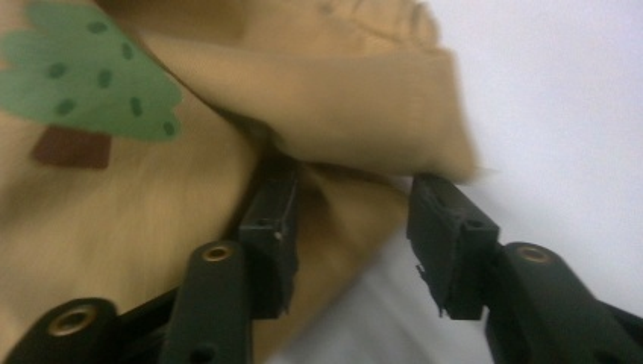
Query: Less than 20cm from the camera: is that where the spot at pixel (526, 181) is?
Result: yep
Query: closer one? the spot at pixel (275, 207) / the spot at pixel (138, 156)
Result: spot at pixel (275, 207)
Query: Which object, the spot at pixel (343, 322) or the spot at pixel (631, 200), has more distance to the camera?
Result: spot at pixel (631, 200)
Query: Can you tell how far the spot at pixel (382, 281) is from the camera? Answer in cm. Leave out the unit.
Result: 9.7
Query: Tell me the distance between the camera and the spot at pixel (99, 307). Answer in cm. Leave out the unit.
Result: 6.0
